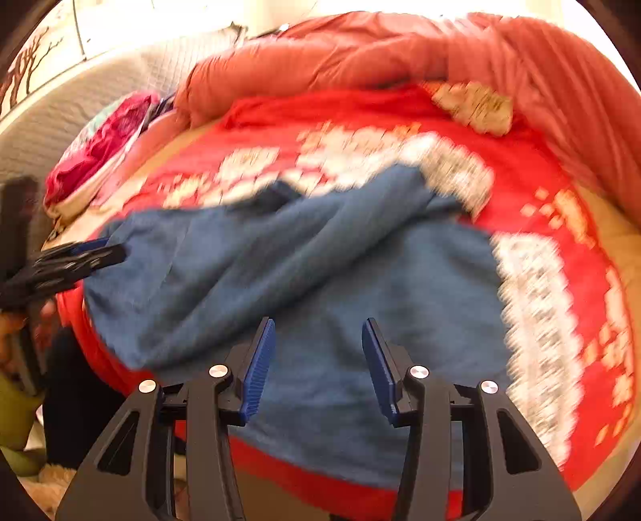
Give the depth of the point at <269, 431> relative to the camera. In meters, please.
0.114
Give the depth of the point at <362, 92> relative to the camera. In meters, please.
0.446
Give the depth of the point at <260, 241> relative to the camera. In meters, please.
0.185
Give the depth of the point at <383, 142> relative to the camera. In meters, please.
0.337
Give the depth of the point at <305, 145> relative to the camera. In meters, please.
0.376
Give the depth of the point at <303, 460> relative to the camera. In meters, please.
0.102
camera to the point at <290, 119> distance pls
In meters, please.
0.486
